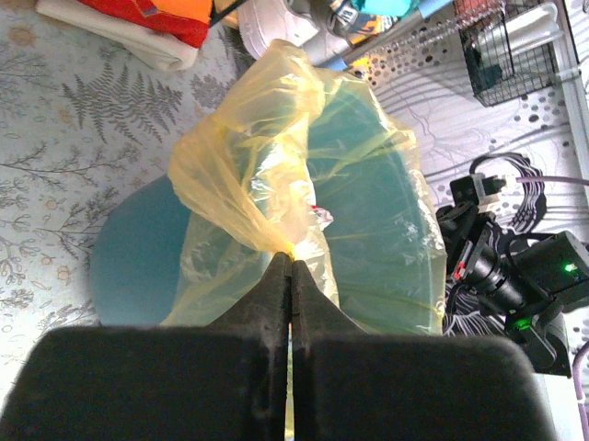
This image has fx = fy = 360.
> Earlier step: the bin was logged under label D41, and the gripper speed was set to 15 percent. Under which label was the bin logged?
D41
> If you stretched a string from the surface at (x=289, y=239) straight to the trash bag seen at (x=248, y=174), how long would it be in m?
~0.035 metres
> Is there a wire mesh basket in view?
Yes
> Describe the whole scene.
A dark gripper points at a translucent yellow plastic bag draped over a blue-green, rounded container on a surface with a botanical print. Folded red and white cloths lie at the upper left, with assorted items and a wire basket along the top. On the right is a black robotic device with green lights and coiled cables.
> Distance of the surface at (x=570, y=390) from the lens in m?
~0.705 metres
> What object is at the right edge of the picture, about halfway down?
A black robotic device with cables
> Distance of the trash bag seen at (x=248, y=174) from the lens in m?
~0.163 metres
